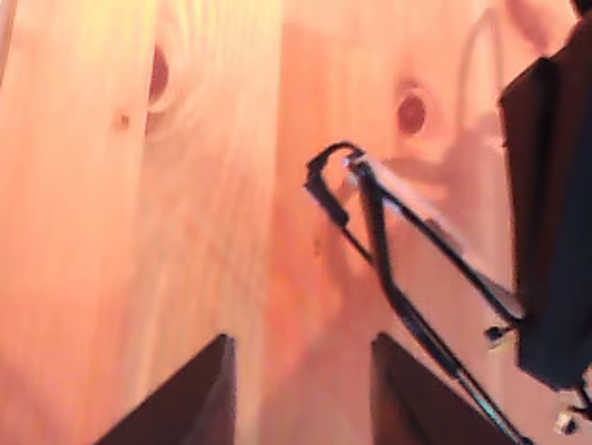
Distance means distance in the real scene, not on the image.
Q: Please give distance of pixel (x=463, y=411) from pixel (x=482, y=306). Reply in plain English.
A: My estimate is 8.2 inches.
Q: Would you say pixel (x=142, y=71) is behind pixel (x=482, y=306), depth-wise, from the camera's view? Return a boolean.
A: false
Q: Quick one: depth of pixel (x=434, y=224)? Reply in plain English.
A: Its depth is about 12.1 inches.
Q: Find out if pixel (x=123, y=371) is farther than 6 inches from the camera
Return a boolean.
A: true
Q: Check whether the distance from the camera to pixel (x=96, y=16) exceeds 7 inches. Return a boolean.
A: true
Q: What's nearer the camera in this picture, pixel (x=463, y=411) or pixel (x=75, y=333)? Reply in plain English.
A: That's pixel (x=463, y=411).
